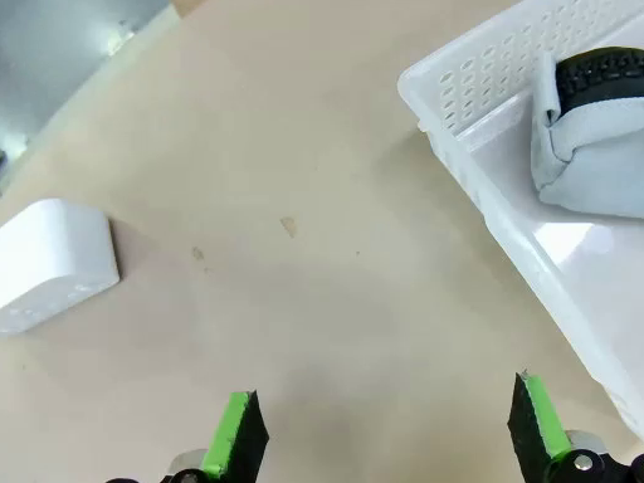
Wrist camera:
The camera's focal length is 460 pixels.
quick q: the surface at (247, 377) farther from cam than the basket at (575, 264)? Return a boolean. true
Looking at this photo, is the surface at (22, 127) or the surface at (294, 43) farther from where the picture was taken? surface at (22, 127)
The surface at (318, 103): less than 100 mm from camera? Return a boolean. false
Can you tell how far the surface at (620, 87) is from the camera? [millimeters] 147
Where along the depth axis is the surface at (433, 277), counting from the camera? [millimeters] 238
